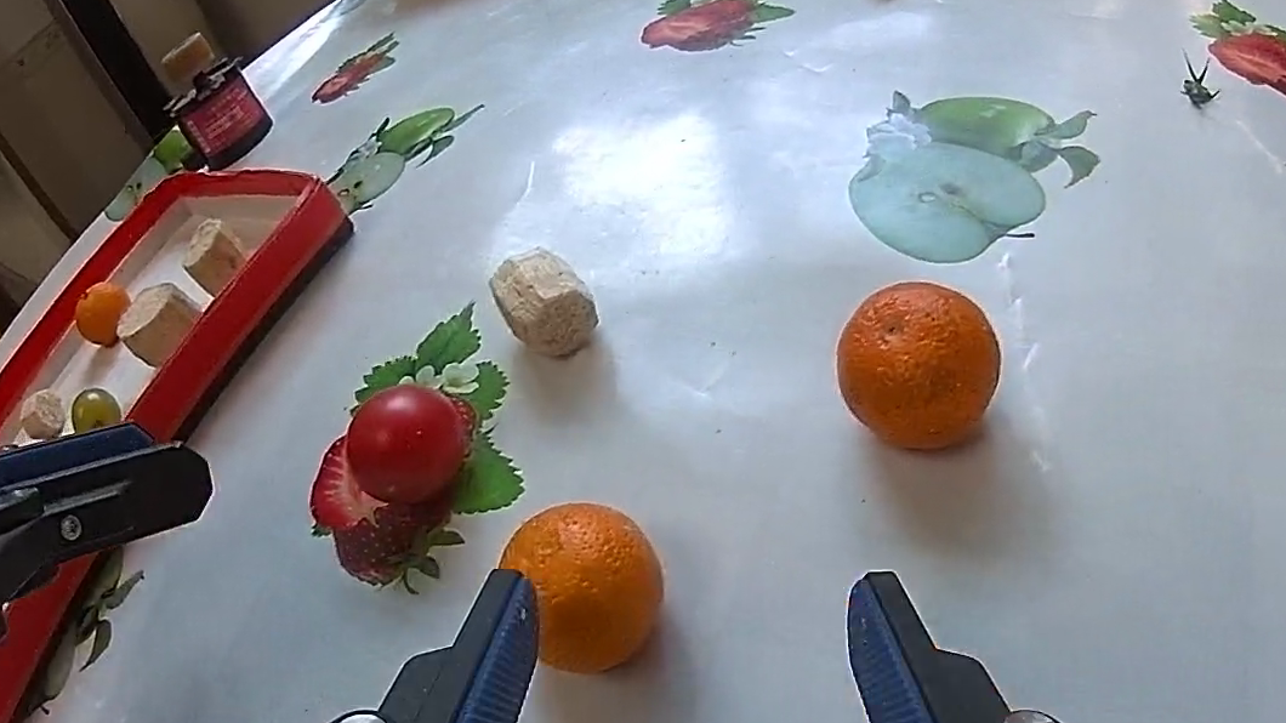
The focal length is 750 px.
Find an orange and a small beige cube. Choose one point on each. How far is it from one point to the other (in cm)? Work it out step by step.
Orange: pixel (914, 351), depth ≈ 14.6 cm
Small beige cube: pixel (544, 301), depth ≈ 19.6 cm
Difference in the image plane ≈ 8.5 cm
Depth difference = 19.6 − 14.6 = 5.0 cm
Distance = √(difference in the image plane² + depth difference²) = √(8.5² + 5.0²) = 9.9 cm
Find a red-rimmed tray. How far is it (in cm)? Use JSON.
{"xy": [288, 218], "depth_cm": 25.9}
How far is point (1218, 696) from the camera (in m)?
0.110
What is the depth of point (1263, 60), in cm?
22.0
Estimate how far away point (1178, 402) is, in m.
0.151
